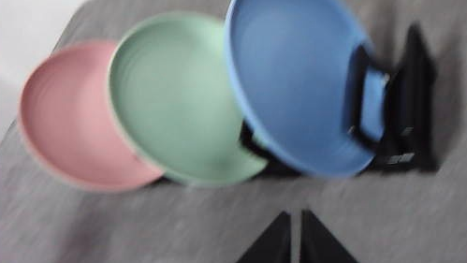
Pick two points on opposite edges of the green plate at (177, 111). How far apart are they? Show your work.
Actual size ≈ 18.4 cm
Edge pixels: (152, 18), (205, 184)
Size in the image = √((205 - 152)² + (184 - 18)²) = 174 px
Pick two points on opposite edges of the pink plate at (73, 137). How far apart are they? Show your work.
Actual size ≈ 18.2 cm
Edge pixels: (57, 54), (104, 190)
Size in the image = √((104 - 57)² + (190 - 54)²) = 144 px
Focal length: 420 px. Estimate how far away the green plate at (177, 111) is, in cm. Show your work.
Depth = focal length · actual size / size in the image = 420 · 18.4 / 174 = 44.4 cm
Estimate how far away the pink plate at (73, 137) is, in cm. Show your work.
Depth = focal length · actual size / size in the image = 420 · 18.2 / 144 = 53.1 cm
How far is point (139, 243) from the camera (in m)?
0.521
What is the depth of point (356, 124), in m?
0.363
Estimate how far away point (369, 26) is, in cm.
51.9
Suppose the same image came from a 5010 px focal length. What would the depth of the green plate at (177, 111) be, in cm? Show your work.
Depth = focal length · actual size / size in the image = 5010 · 18.4 / 174 = 529.8 cm
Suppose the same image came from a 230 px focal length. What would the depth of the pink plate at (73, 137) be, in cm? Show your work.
Depth = focal length · actual size / size in the image = 230 · 18.2 / 144 = 29.1 cm
